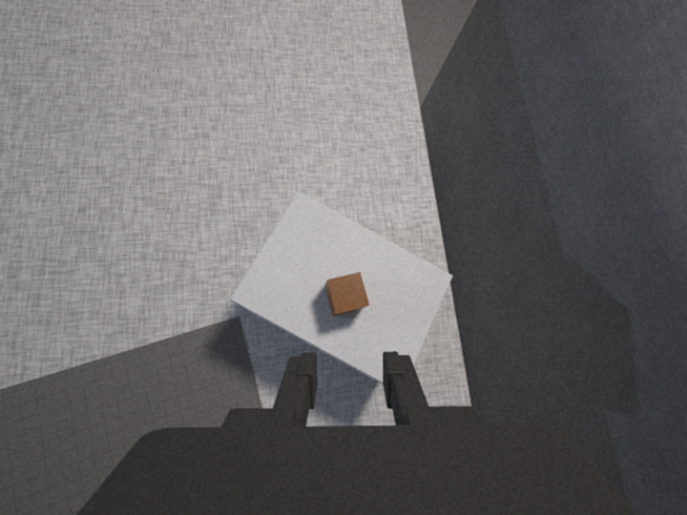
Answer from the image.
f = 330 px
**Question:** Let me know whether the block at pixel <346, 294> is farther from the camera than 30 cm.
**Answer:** No.

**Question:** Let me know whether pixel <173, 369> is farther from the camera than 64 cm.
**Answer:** No.

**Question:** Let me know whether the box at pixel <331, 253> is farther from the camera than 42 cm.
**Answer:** No.

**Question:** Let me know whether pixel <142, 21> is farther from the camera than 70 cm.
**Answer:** No.

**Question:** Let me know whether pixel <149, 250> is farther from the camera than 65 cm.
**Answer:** No.

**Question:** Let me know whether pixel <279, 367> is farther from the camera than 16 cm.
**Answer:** Yes.

